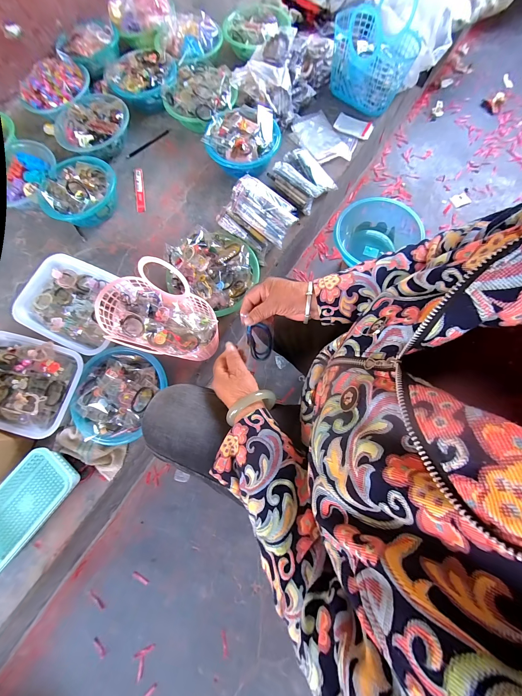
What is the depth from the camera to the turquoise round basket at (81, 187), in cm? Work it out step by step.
Opposite edges: (36, 193), (117, 192)
Actual size across the view ≈ 24.5 cm
Size in the image = √((117 - 36)² + (193 - 192)²) = 81 px
Focal length ≈ 260 px
Distance = focal length · actual size / size in the image = 260 · 24.5 / 81 = 78.6 cm
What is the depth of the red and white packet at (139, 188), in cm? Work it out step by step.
Opposite edges: (137, 168), (141, 213)
Actual size across the view ≈ 14.6 cm
Size in the image = √((141 - 137)² + (213 - 168)²) = 45 px
Distance = focal length · actual size / size in the image = 260 · 14.6 / 45 = 84.4 cm
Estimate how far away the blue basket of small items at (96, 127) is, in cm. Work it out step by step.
Opposite edges: (54, 127), (128, 127)
Actual size across the view ≈ 24.7 cm
Size in the image = 128 - 54 = 74 px
Distance = focal length · actual size / size in the image = 260 · 24.7 / 74 = 86.8 cm
